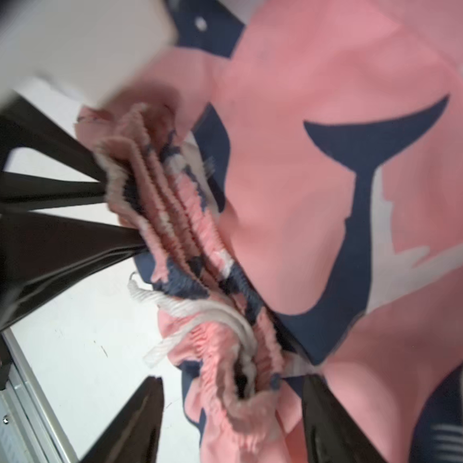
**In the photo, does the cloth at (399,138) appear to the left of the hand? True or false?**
False

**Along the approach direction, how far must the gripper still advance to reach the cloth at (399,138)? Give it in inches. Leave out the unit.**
1.7

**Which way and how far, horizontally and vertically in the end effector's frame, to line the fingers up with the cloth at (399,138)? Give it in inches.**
right: 2.5, up: 2.9

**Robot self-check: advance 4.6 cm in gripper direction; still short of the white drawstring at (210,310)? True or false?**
False

